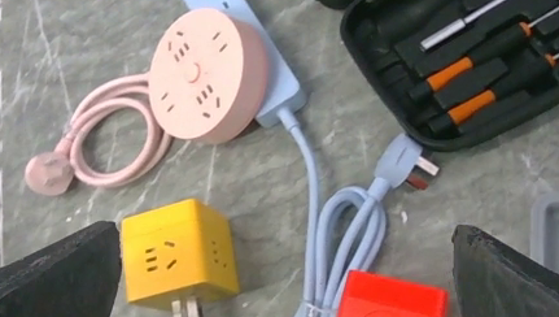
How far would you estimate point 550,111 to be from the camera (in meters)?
0.38

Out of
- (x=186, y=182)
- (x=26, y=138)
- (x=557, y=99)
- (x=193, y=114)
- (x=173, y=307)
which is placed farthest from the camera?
(x=26, y=138)

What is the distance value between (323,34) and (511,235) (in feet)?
0.71

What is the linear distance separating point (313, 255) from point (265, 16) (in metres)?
0.22

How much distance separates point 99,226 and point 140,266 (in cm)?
24.4

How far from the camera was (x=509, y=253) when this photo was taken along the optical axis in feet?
0.38

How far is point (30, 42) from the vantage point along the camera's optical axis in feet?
1.88

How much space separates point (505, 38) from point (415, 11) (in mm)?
72

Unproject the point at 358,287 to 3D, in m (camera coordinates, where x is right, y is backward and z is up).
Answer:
(0.046, -0.324, -0.075)

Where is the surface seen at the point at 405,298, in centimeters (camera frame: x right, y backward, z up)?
(7.1, -31.5, -7.9)

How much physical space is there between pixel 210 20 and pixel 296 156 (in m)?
0.12

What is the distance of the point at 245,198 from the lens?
43.6 cm

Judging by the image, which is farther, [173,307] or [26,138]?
[26,138]

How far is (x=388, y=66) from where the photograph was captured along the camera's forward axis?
423 mm

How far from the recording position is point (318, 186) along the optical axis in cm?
39.3

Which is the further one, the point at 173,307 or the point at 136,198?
the point at 136,198

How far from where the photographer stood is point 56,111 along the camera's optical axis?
53.0cm

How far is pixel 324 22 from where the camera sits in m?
0.47

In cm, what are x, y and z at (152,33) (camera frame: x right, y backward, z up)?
(-11.6, -52.5, 11.5)

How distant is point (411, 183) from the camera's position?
15.07 inches

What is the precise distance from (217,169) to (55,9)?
0.27 metres

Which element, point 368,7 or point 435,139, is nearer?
point 435,139

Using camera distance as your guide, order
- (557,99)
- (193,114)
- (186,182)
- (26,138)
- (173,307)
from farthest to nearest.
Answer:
1. (26,138)
2. (186,182)
3. (193,114)
4. (173,307)
5. (557,99)
